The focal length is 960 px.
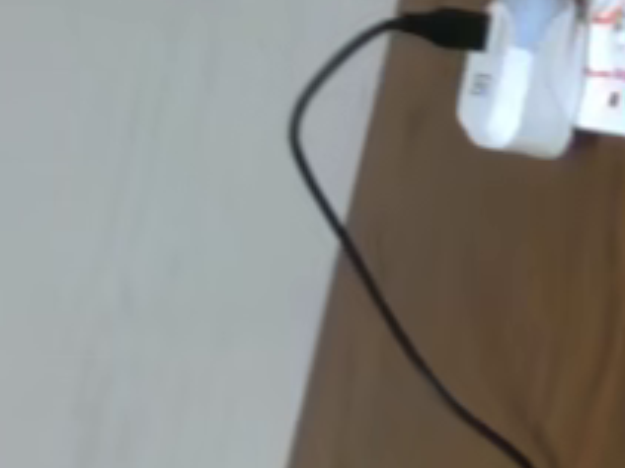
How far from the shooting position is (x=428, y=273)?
1.760ft

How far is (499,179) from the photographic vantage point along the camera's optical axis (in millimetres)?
477

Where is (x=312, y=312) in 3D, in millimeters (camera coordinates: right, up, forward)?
(2, -55, 694)

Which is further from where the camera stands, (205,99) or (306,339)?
(306,339)

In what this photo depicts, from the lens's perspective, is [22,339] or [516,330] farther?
[22,339]

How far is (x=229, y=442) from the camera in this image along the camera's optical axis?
69.7 centimetres

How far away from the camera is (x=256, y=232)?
673mm

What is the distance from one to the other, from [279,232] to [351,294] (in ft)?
0.23

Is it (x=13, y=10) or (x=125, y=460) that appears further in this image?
(x=125, y=460)

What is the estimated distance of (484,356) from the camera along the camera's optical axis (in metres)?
0.46

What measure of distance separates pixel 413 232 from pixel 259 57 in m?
0.17

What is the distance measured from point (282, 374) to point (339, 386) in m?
0.07

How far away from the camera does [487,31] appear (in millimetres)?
377

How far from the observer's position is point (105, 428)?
0.67 meters

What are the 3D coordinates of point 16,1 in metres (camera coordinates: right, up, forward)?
(-0.180, 0.143, 0.608)

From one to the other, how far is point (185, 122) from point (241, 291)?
12.3 centimetres

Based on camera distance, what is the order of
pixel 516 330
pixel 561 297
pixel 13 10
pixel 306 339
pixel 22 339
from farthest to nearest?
pixel 306 339 > pixel 22 339 > pixel 13 10 > pixel 516 330 > pixel 561 297

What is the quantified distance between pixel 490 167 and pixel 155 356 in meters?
0.29

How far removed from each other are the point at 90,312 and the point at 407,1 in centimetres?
29.6

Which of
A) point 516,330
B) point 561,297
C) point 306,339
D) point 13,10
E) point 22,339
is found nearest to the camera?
point 561,297

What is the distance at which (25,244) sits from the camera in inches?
25.08

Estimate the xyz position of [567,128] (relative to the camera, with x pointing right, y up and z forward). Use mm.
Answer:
(100, 41, 367)

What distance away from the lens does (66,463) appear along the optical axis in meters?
0.67
